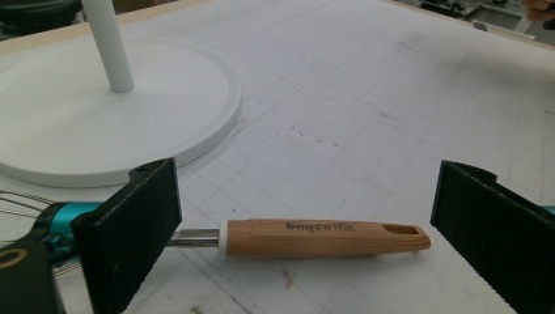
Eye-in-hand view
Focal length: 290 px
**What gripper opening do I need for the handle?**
1.9 centimeters

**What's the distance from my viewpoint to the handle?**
15.3 centimeters

